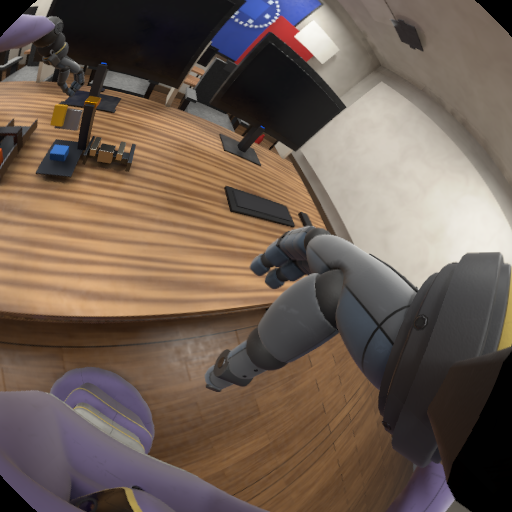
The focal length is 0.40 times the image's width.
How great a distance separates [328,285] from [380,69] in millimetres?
5414

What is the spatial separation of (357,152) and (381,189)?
85.4 cm

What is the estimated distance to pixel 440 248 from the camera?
1.989m

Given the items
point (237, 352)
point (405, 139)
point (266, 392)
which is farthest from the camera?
point (405, 139)

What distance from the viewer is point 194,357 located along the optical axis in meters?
1.152

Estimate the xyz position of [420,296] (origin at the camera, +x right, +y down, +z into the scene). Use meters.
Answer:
(0.043, 0.011, 0.040)

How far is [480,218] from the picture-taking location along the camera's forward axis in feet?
4.881

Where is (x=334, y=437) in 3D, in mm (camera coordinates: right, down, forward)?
(836, 1932, 1430)

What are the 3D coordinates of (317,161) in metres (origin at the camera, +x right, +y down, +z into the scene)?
(1.225, -1.882, 3.617)

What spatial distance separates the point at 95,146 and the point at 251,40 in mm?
3378

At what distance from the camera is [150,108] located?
2.763 ft

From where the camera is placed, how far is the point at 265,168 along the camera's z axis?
4.328 ft

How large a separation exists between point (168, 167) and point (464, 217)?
3.367 meters

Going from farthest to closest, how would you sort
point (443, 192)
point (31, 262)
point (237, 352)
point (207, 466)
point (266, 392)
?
point (443, 192), point (266, 392), point (207, 466), point (31, 262), point (237, 352)

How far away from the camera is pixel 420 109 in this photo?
2.070 m

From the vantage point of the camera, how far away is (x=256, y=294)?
28.65 inches

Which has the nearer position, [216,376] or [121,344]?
[216,376]

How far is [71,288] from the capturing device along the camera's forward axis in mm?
342

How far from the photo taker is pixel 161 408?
0.847 m

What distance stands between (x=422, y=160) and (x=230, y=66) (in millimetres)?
2926

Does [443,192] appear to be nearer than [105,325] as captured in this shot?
No

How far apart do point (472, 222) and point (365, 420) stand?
3079mm

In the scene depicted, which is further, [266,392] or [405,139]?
[405,139]
